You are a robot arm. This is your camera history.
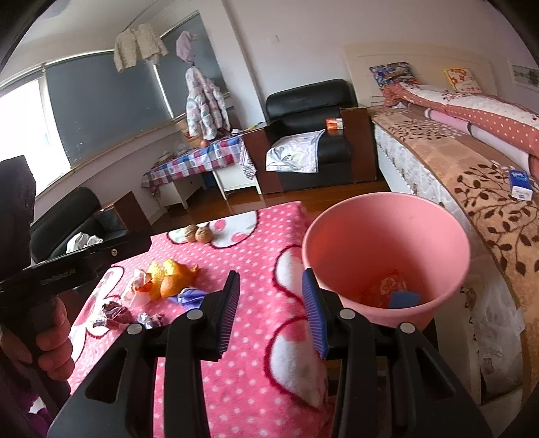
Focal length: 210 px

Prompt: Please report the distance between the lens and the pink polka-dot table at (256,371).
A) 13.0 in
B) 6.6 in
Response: B

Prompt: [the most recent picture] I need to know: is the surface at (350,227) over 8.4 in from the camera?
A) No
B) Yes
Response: B

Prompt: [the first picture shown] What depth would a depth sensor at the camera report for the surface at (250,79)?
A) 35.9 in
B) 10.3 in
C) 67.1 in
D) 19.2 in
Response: C

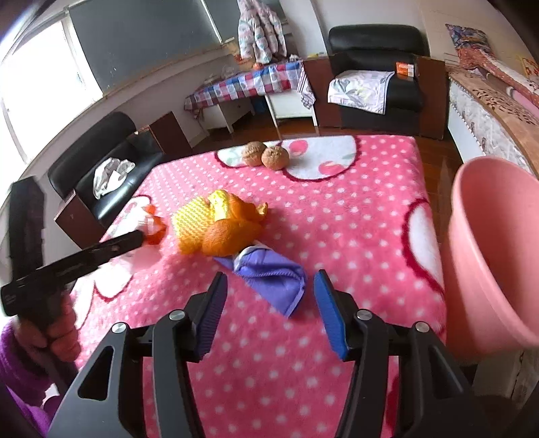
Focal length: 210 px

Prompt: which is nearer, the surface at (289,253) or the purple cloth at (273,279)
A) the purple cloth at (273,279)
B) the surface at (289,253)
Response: A

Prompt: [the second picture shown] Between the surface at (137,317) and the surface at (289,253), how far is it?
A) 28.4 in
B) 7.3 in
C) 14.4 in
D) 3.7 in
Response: B

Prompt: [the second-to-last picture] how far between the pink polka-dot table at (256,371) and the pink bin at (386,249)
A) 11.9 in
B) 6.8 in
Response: A

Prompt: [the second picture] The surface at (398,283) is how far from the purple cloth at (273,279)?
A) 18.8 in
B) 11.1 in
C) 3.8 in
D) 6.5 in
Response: C

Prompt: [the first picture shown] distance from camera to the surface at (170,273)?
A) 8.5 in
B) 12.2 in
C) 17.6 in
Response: B

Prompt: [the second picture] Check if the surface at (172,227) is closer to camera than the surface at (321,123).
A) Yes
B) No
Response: A

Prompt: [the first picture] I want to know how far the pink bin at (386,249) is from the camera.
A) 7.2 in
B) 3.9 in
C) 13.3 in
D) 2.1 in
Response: C

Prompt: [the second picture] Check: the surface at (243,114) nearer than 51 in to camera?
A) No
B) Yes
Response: A

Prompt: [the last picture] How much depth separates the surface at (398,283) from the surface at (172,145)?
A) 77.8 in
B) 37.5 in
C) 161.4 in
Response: B

